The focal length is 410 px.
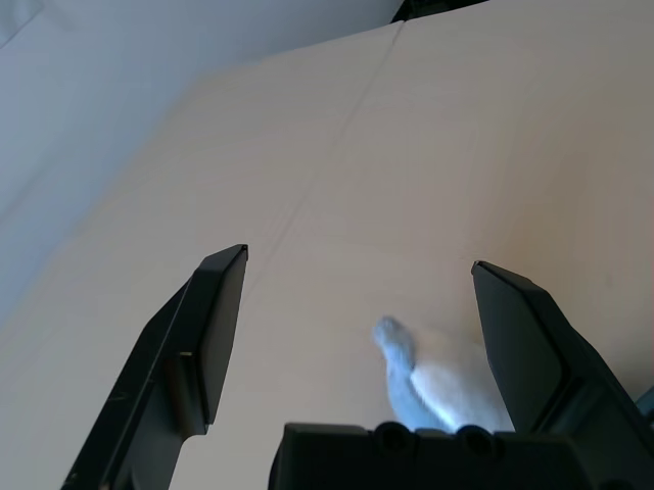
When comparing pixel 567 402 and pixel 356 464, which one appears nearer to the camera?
pixel 356 464

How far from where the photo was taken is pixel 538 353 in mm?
89

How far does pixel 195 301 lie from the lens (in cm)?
9.3

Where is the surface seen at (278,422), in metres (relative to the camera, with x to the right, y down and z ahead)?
(-0.039, 0.140, 0.321)

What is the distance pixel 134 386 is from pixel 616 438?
0.283 ft

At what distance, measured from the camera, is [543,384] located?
8.6cm

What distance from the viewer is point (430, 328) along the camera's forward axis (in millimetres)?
301

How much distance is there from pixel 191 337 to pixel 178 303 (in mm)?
13

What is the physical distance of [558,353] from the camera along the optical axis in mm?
82

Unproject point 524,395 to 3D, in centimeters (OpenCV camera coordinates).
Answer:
(4.6, 3.5, 9.4)

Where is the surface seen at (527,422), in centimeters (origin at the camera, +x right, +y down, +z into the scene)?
(4.6, 4.0, 9.1)

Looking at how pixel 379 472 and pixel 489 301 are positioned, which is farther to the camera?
pixel 489 301

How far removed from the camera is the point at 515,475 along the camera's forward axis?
0.182 feet

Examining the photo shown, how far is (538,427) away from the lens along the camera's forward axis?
0.285 feet

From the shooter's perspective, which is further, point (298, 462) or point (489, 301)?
point (489, 301)

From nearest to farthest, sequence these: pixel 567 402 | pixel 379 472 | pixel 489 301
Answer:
pixel 379 472 → pixel 567 402 → pixel 489 301

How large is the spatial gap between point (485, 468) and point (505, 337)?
0.184ft

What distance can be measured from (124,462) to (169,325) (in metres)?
0.031

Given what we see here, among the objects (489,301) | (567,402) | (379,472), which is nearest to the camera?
(379,472)

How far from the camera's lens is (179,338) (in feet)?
0.270

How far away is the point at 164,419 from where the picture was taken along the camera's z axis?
3.03 inches
